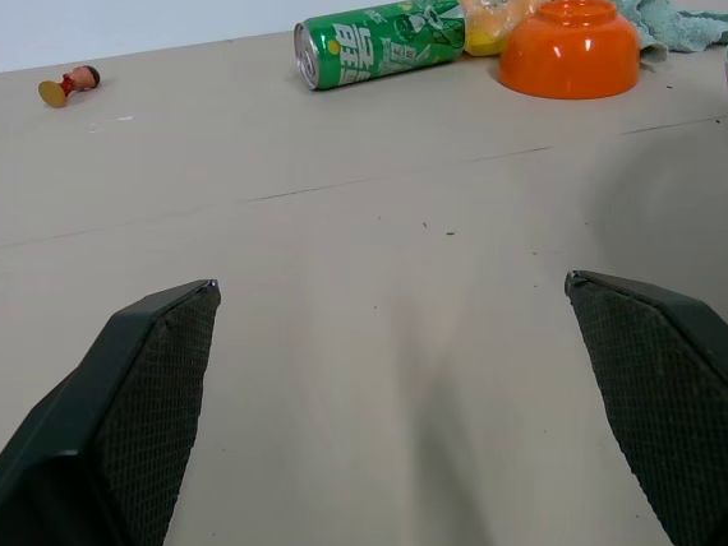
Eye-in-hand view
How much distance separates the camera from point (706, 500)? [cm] Somewhere near 6.5 centimetres.
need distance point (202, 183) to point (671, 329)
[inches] It comes to 10.9 inches.
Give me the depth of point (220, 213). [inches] Roughly 10.6 inches.
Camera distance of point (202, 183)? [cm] Approximately 30.2 centimetres.
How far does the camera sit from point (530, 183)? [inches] It's about 11.0 inches away.
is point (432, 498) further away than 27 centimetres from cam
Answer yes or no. no
